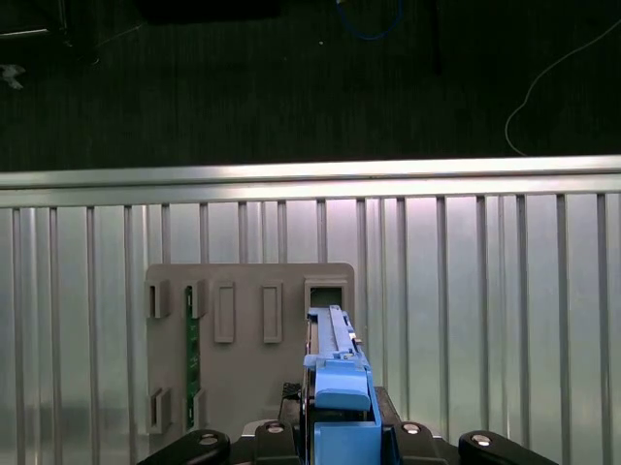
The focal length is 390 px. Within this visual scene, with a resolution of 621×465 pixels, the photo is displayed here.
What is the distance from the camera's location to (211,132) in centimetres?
119.8

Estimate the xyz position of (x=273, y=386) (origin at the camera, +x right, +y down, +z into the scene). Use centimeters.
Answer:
(-3.7, 14.6, 37.5)

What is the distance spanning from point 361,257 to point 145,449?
29.7cm

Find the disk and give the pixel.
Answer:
[337,368]

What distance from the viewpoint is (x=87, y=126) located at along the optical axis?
121.0 centimetres

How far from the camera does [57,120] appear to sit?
1.212 metres

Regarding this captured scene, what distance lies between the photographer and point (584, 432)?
38.1 centimetres

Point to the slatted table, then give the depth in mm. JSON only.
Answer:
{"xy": [485, 292], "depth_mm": 382}

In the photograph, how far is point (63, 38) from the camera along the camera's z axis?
113.0cm

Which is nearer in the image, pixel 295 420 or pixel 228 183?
pixel 295 420

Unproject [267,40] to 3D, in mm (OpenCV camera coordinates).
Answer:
(-136, -616, 1190)

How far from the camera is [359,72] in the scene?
3.885 feet

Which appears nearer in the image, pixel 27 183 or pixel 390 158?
pixel 27 183

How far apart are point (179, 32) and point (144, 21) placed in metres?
0.117

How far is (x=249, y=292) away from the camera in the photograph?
374 mm

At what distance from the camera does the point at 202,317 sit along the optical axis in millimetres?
374

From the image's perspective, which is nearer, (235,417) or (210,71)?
(235,417)

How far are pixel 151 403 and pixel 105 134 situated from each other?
109.8cm

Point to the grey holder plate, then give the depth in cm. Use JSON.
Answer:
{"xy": [247, 321], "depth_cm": 37.4}

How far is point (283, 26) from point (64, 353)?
3.697 feet
